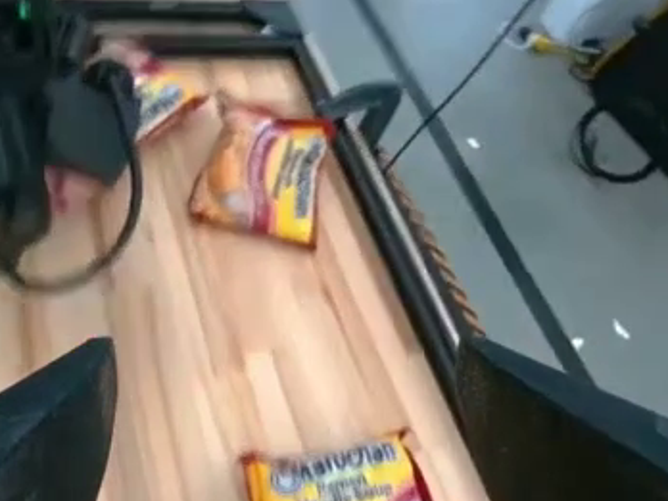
From the look of it, the spot at pixel (563, 106) is 246 centimetres from the camera.
The actual distance between the spot at pixel (173, 77) and the spot at pixel (344, 315) is close to 27 centimetres.
The camera depth at the spot at pixel (375, 317) is 54 centimetres.
